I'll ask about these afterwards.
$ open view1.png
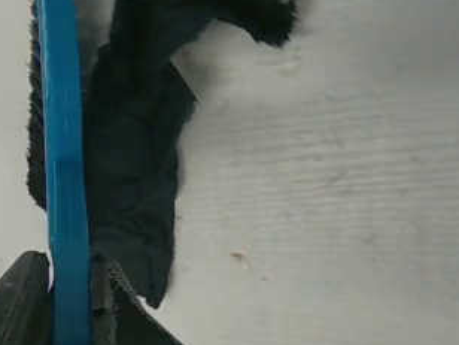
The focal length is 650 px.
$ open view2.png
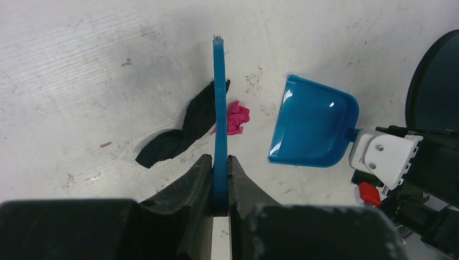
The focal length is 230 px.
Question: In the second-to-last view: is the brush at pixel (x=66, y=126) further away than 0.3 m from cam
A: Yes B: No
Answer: B

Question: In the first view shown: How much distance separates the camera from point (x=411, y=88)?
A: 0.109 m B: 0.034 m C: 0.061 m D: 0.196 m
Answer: D

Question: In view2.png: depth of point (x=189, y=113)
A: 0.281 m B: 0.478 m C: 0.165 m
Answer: A

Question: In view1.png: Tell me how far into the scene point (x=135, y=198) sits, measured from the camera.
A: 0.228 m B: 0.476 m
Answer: A

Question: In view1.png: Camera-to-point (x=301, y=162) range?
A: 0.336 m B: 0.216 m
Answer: B

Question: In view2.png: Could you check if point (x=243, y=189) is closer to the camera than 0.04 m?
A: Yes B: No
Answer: B

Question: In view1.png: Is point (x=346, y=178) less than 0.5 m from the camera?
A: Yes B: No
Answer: A

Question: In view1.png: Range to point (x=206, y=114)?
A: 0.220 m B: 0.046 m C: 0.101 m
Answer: A

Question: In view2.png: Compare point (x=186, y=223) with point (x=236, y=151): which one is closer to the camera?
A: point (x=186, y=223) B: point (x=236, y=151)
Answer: A

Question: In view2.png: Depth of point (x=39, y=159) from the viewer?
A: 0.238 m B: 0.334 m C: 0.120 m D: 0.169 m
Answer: A

